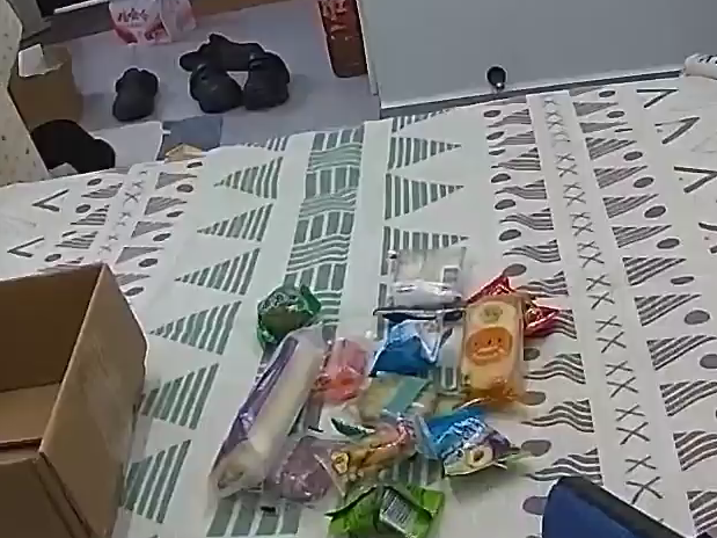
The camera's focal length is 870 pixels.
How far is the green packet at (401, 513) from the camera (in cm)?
45.7
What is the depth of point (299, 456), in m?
0.482
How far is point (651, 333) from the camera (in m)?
0.521
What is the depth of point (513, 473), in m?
0.454
